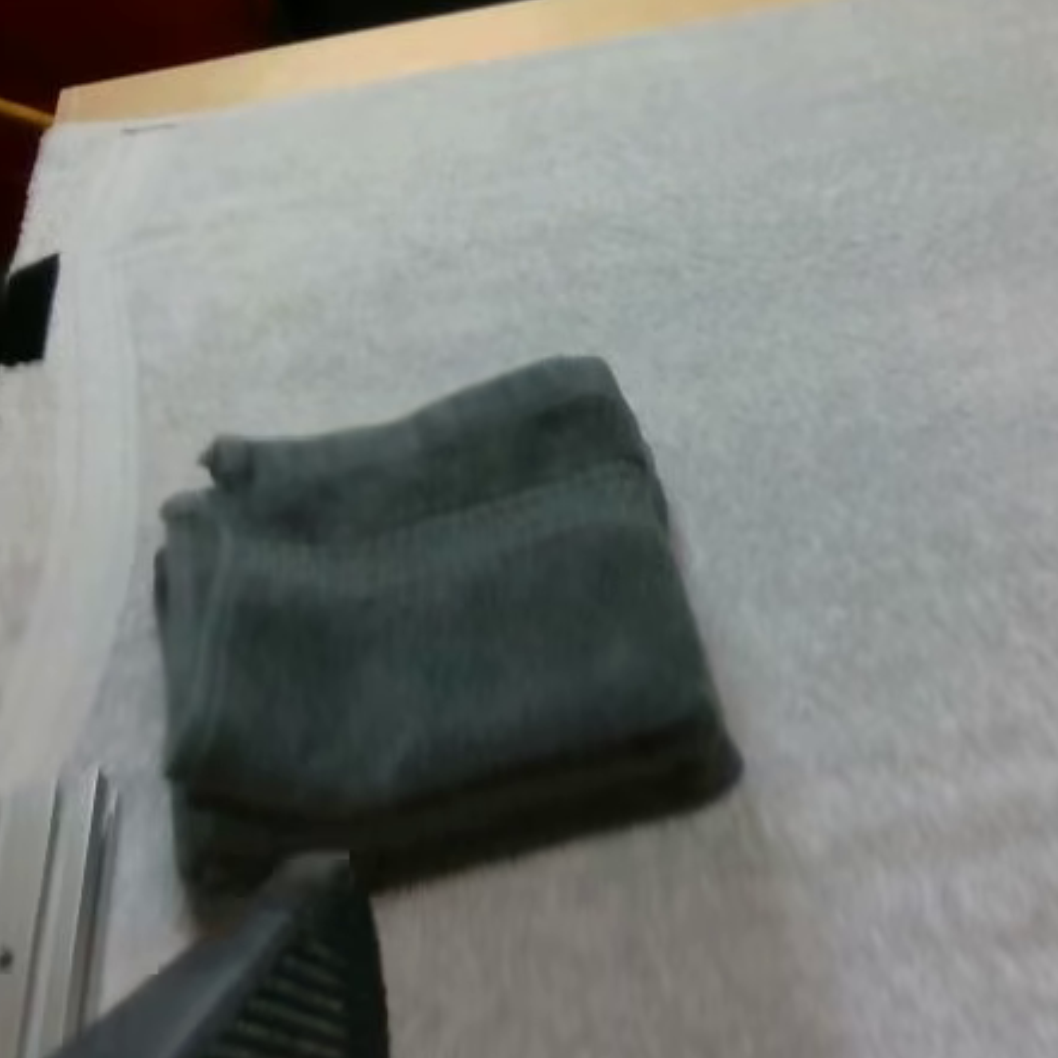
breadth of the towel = 5.7 inches
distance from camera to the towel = 16.6 inches
